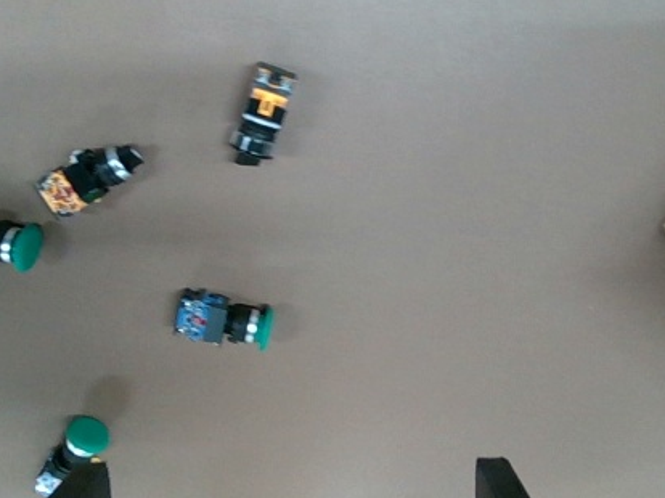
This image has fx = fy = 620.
| remaining fingertip advance to the green-capped push-buttons seen at [220, 322] | 34 cm |
| the green-capped push-buttons seen at [220, 322] sideways distance from gripper | left 8 cm |
